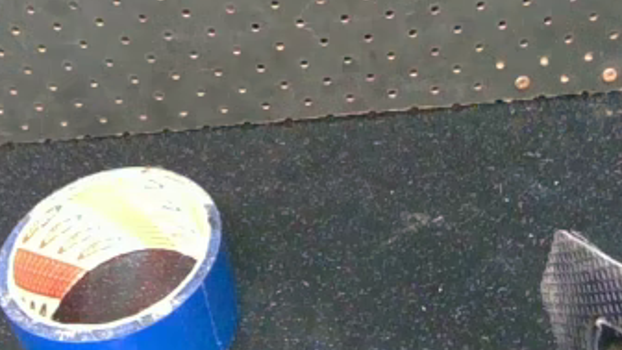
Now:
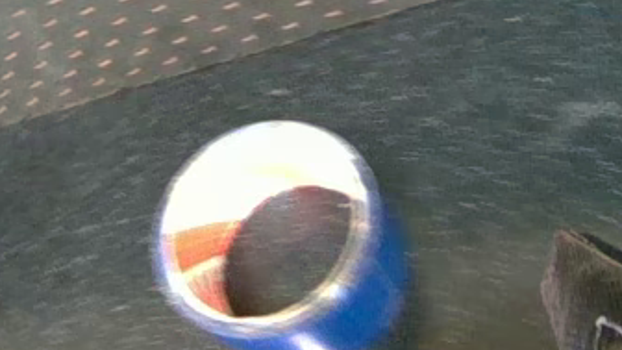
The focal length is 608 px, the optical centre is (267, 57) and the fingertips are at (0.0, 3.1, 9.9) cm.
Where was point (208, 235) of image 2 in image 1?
[52, 272]
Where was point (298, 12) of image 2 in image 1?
[194, 101]
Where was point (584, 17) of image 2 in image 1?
[433, 150]
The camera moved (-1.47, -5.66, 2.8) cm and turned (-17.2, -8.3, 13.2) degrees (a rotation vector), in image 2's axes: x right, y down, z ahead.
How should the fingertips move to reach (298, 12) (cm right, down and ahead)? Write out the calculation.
In image 1: (194, 101)
Lens distortion: small
With the camera's turn undone = (194, 101) rotated by (17.2, 8.3, -13.2) degrees = (272, -77)
Disparity in y = -77 - 12 = -89 px
Pixels from centre = -77 - 57 = -134 px
Depth = (focal length * move down - pixels from centre * move ahead) / disparity = (608 * (-5.66) - (-134) * 2.8) / (-89) = (-3441.28 - (-375.2)) / (-89) = -3066.08 / (-89) = 34.5 cm
Right of the camera = (x - centre x) * depth / focal length = (298 - 267) * 34.5 / 608 = 1.8 cm
Down from the camera = (y - centre y) * depth / focal length = (12 - 57) * 34.5 / 608 = -2.6 cm
Offset = (right, down, depth) - fingertips = (1.8, -2.6, 34.5) - (0.0, 3.1, 9.9) = (1.8, -5.7, 24.6) cm
Between the fingers? no
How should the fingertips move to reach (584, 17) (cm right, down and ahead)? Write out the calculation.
In image 1: (433, 150)
Lens distortion: small
With the camera's turn undone = (433, 150) rotated by (17.2, 8.3, -13.2) degrees = (531, -86)
Disparity in y = -86 - 17 = -103 px
Pixels from centre = -86 - 57 = -143 px
Depth = (focal length * move down - pixels from centre * move ahead) / disparity = (608 * (-5.66) - (-143) * 2.8) / (-103) = (-3441.28 - (-400.4)) / (-103) = -3040.88 / (-103) = 29.5 cm
Right of the camera = (x - centre x) * depth / focal length = (584 - 267) * 29.5 / 608 = 15.4 cm
Down from the camera = (y - centre y) * depth / focal length = (17 - 57) * 29.5 / 608 = -1.9 cm
Offset = (right, down, depth) - fingertips = (15.4, -1.9, 29.5) - (0.0, 3.1, 9.9) = (15.4, -5.0, 19.6) cm
Between the fingers? no
